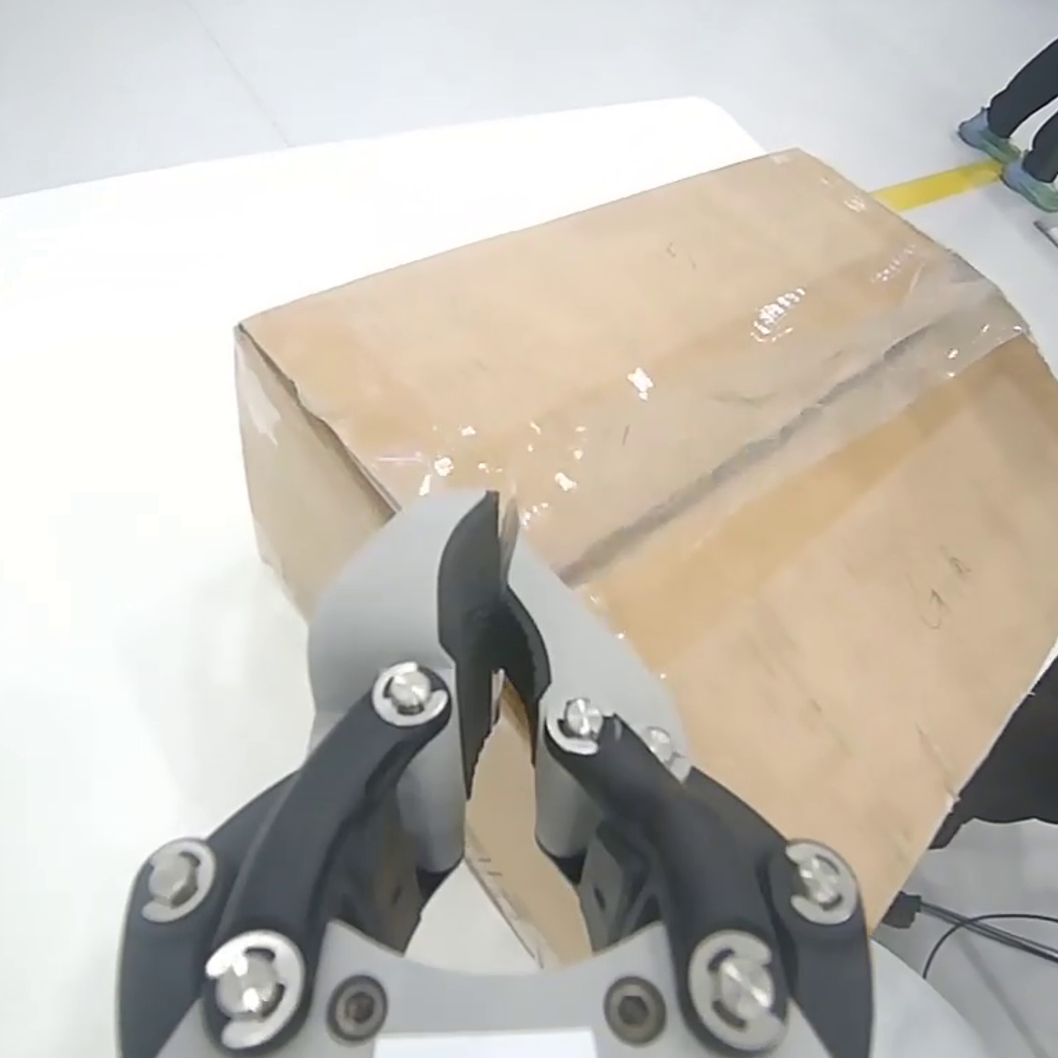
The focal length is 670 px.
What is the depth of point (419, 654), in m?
0.10
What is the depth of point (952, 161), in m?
2.38
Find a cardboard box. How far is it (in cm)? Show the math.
Pixel: (757, 414)
Opposite edges: (367, 279), (1048, 650)
Apparent size = sqrt((1048 - 367)^2 + (650 - 279)^2) = 776 px
Real size: about 26.7 cm
Distance = focal length * real size / apparent size = 670 * 26.7 / 776 = 23.1 cm
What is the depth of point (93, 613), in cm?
29.8
